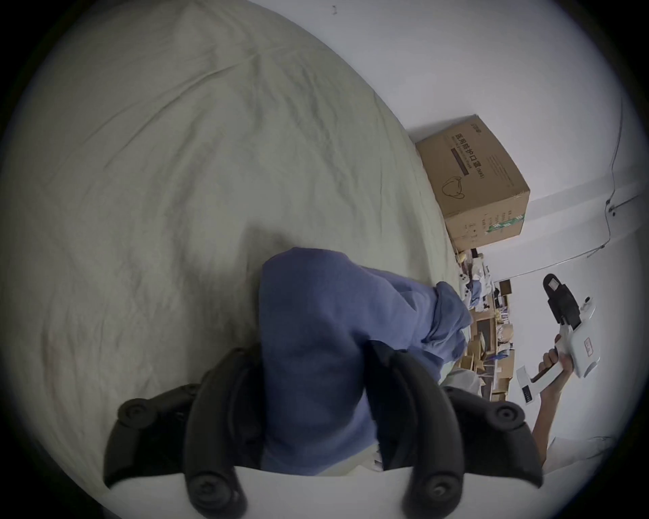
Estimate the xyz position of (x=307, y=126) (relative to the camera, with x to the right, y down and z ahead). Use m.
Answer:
(-0.019, -0.142, 0.172)

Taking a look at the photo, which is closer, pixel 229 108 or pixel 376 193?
pixel 229 108

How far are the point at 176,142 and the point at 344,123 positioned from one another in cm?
24.9

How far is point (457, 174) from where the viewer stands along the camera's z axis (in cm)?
78.8

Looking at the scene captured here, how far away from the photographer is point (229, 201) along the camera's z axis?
99 millimetres

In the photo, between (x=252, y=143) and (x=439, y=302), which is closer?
(x=252, y=143)

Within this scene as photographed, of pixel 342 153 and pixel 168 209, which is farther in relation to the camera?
pixel 342 153

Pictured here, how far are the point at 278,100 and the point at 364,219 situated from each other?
6.34 inches

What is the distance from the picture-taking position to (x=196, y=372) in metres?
0.066

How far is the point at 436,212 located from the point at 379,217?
23.29 inches

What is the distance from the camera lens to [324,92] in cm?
23.5

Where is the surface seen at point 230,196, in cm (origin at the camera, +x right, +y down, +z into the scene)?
(-5.5, -3.8, 10.0)

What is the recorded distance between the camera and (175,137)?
76mm

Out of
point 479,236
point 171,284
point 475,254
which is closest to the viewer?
point 171,284

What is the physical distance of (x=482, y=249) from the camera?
2.277 metres

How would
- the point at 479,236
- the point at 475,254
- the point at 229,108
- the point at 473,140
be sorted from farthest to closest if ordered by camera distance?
the point at 475,254, the point at 479,236, the point at 473,140, the point at 229,108

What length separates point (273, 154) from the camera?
0.130 m

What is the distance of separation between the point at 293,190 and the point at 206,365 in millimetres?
126

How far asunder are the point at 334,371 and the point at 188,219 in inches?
4.11

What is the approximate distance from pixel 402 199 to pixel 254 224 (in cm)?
30.6

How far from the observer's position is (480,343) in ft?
4.302

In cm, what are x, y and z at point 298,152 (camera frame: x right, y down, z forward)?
(-2.3, -9.6, 15.2)

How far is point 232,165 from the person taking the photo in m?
0.104
